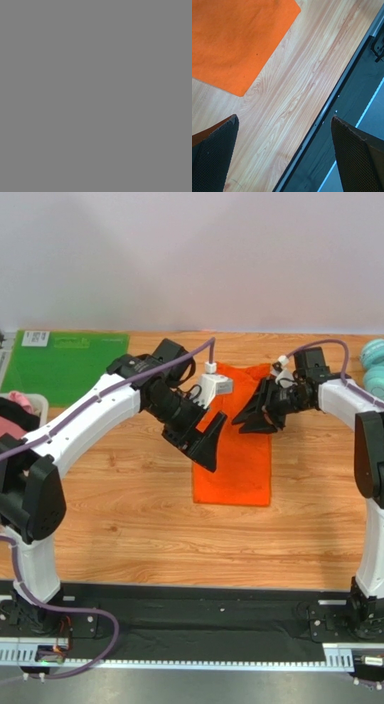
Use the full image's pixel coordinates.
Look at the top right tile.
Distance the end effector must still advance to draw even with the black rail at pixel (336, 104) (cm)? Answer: Approximately 16.9 cm
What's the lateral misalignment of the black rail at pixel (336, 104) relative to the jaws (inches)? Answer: 4.7 in right
